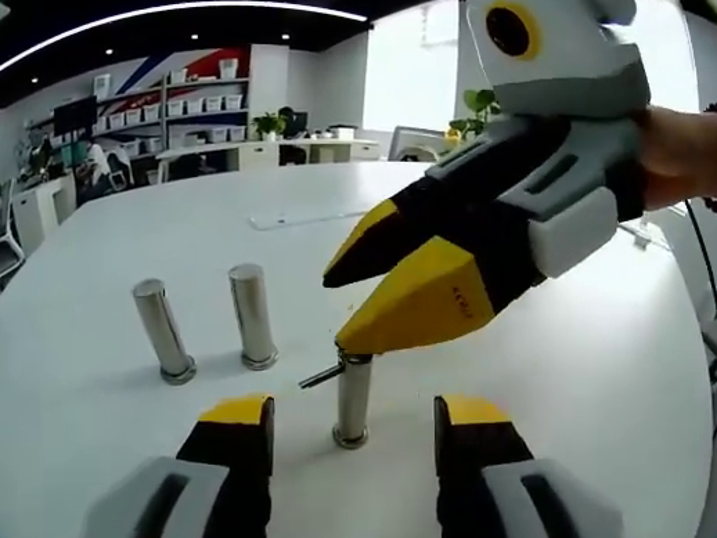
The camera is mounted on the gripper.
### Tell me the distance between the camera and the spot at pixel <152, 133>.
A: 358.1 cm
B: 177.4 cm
A

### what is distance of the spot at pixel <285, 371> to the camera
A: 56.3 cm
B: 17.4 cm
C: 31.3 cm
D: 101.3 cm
B

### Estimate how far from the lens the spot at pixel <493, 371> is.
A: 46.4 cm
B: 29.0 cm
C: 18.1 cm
C

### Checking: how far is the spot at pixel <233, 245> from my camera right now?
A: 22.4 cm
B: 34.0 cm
B

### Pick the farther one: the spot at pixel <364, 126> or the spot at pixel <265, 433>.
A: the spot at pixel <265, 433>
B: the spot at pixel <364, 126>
B

